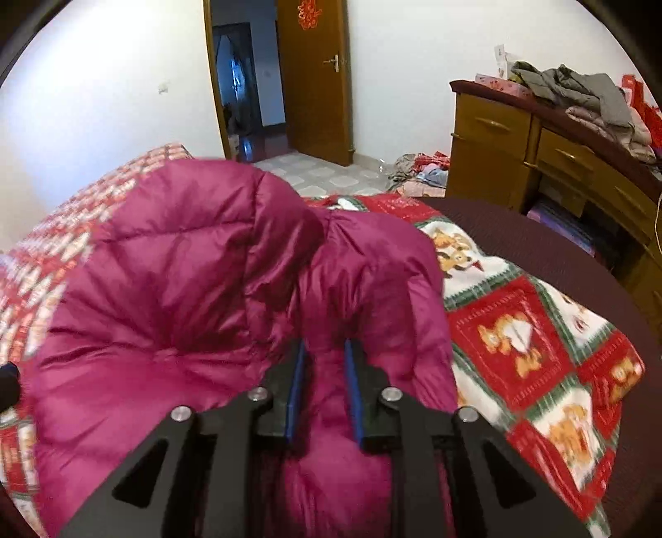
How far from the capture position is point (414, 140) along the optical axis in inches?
57.24

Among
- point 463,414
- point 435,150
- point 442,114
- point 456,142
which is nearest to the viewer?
point 463,414

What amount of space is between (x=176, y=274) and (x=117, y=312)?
44mm

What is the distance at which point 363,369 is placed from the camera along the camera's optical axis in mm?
89

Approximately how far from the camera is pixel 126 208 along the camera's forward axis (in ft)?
0.362

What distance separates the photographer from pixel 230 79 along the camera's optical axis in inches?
99.00

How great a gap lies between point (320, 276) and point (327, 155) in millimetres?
2421

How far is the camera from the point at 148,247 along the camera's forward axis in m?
0.107

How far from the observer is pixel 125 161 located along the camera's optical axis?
145.6cm

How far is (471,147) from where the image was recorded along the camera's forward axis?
692mm

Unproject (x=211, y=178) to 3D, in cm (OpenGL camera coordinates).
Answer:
(-6.0, 5.5, -11.7)

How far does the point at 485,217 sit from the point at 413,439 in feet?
0.877

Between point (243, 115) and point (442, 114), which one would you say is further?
point (243, 115)

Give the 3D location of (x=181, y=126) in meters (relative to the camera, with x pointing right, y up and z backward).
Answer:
(-1.243, 1.346, -1.626)

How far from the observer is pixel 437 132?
49.73 inches

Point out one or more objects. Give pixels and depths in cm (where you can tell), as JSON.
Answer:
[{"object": "bedspread", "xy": [517, 331]}, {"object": "wooden dresser", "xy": [517, 137], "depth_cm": 52.2}, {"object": "wooden door", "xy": [319, 83], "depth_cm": 171.2}, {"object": "jacket", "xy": [178, 269], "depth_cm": 10.7}]

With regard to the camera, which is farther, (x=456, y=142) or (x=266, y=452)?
(x=456, y=142)

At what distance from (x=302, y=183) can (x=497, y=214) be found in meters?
1.772
